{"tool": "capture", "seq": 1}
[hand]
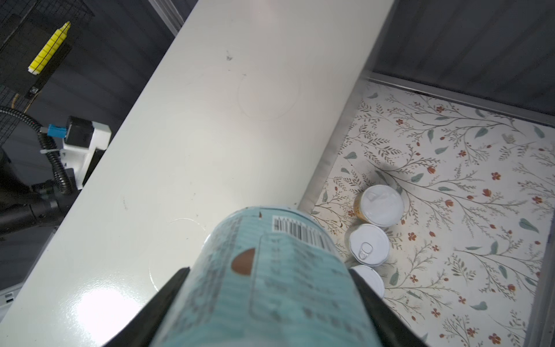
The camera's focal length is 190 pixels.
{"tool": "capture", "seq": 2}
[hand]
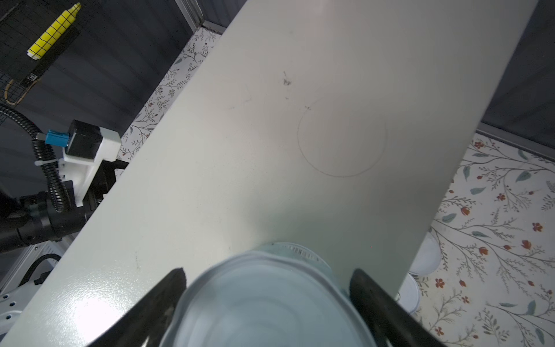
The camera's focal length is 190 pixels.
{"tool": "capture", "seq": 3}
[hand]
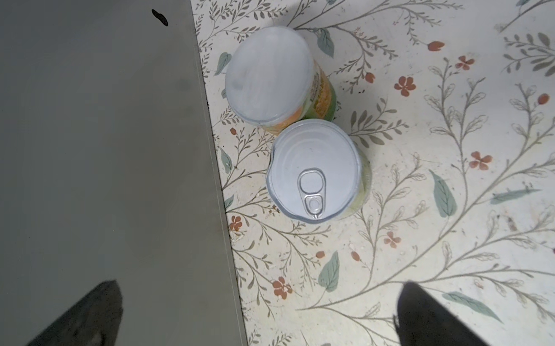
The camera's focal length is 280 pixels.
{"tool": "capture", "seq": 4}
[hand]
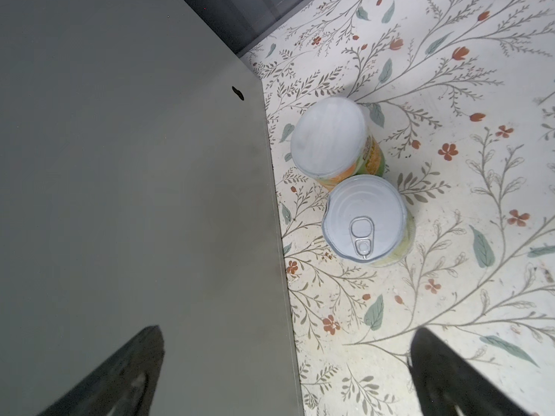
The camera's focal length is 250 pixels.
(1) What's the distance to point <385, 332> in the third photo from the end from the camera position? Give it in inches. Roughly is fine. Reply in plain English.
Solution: Close to 3in.
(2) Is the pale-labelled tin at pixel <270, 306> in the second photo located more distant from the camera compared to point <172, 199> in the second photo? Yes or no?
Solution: No.
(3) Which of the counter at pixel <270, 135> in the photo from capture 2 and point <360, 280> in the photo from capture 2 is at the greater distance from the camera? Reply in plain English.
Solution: My answer is the counter at pixel <270, 135> in the photo from capture 2.
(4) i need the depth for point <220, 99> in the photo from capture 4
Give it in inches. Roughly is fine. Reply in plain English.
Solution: Point <220, 99> in the photo from capture 4 sits about 12in away.
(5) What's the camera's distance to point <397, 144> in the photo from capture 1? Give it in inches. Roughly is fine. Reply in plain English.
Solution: I'd estimate 19in.
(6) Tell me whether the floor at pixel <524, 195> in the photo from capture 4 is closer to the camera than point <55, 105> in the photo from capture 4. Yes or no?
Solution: No.
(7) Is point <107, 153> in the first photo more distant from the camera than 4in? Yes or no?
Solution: Yes.
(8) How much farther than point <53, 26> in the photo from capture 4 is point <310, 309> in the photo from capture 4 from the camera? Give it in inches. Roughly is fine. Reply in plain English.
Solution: Approximately 5in.
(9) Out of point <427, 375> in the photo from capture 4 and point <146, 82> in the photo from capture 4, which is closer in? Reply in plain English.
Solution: Point <427, 375> in the photo from capture 4, I think.
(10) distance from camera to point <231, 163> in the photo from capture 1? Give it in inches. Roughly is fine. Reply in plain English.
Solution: Approximately 7in.
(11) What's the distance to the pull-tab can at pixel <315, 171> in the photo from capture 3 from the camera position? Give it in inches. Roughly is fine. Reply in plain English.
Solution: 9in, roughly.
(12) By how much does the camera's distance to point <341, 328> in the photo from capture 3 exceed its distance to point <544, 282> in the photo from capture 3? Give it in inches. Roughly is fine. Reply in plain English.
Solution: By about 2in.
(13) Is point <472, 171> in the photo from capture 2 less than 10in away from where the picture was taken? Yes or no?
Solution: No.
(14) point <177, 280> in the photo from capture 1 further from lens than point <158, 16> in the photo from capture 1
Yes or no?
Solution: No.
